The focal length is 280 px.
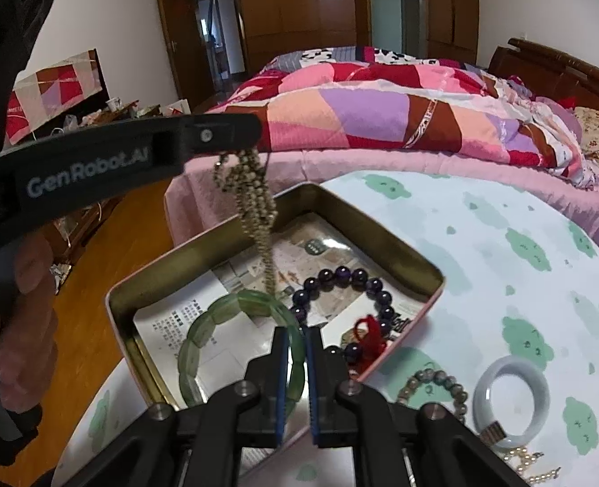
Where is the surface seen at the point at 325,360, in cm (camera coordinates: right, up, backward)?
(1.0, -4.2, -9.3)

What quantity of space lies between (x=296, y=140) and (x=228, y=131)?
635mm

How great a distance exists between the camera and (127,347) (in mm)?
146

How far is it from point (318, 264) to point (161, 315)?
13.7cm

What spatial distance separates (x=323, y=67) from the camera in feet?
2.867

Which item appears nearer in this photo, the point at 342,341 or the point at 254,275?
the point at 342,341

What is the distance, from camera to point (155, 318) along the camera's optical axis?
187 millimetres

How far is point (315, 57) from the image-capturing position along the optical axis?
1426 millimetres

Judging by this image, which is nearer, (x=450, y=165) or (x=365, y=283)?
(x=365, y=283)

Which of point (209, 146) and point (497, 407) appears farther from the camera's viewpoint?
point (497, 407)

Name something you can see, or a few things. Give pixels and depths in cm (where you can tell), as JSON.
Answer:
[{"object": "necklace", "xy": [253, 193]}, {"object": "dark purple bead bracelet", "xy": [364, 283]}, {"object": "open tin box", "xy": [391, 239], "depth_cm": 20.3}, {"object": "grey-bead bracelet", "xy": [440, 381]}, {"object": "white jade bangle", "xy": [512, 397]}, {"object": "green jade bracelet", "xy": [230, 307]}]

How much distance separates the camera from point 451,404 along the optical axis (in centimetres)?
14.3

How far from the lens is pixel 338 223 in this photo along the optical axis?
24.9 cm

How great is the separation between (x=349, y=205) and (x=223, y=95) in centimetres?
396.5

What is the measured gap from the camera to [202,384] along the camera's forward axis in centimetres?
15.6

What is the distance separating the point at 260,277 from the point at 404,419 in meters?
0.174

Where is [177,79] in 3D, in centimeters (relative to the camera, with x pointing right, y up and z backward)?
(-141.5, 197.5, -258.1)

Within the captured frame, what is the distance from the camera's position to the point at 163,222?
1.321 metres
